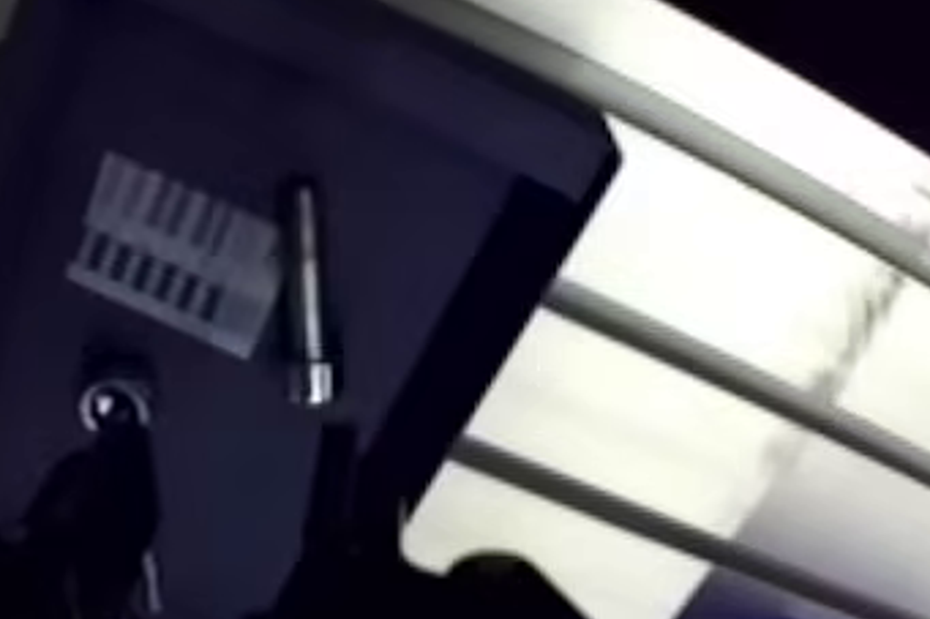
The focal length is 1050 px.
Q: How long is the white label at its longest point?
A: Approximately 0.049 m.
